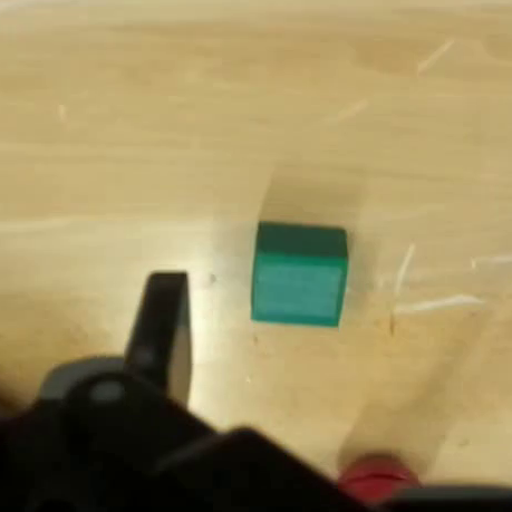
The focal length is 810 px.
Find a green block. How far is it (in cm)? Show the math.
Pixel: (299, 286)
Opposite edges: (296, 324), (303, 224)
Size in the image = sqrt((303 - 296)^2 + (324 - 224)^2) = 100 px
Real size ≈ 4.4 cm
Depth = focal length * real size / size in the image = 810 * 4.4 / 100 = 35.6 cm
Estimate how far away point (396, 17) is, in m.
0.315
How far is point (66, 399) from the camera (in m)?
0.112
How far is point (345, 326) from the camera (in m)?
0.392
